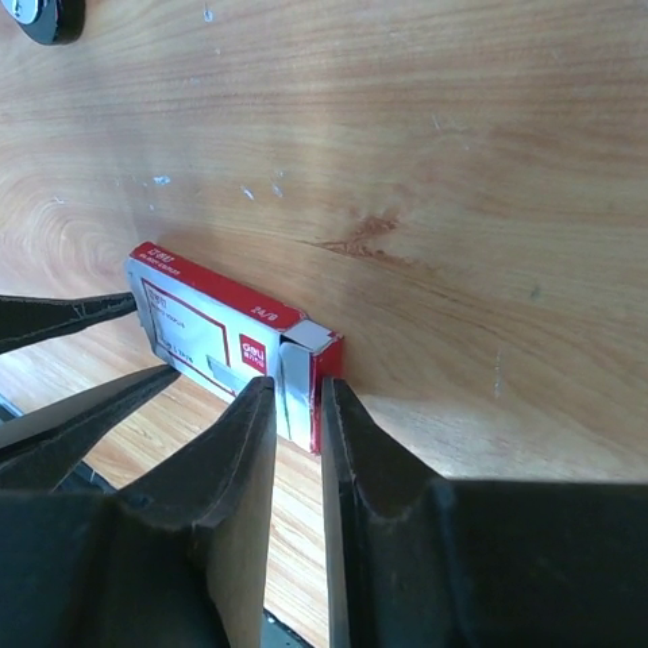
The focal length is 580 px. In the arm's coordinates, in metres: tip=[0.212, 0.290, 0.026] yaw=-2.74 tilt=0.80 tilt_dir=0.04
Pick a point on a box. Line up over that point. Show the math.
Box: pixel (228, 334)
Where the gripper would land: (284, 383)
Error right in the picture ≈ -0.020 m
Error up in the picture ≈ 0.006 m
Picture right, in the arm's axes = (cos(yaw), sin(yaw)) = (cos(-2.74), sin(-2.74)) = (-0.920, -0.391)
Picture up, in the arm's axes = (-sin(yaw), cos(yaw)) = (0.391, -0.920)
Move = error right · picture right + error up · picture up = -0.020 · (-0.920, -0.391) + 0.006 · (0.391, -0.920) = (0.021, 0.002) m
Target = tip + move = (0.212, 0.290) + (0.021, 0.002) = (0.233, 0.292) m
Distance to move = √(0.021² + 0.002²) = 0.021 m
Lined up before the move (within 0.02 m)? 0.021 ≥ 0.02, so no
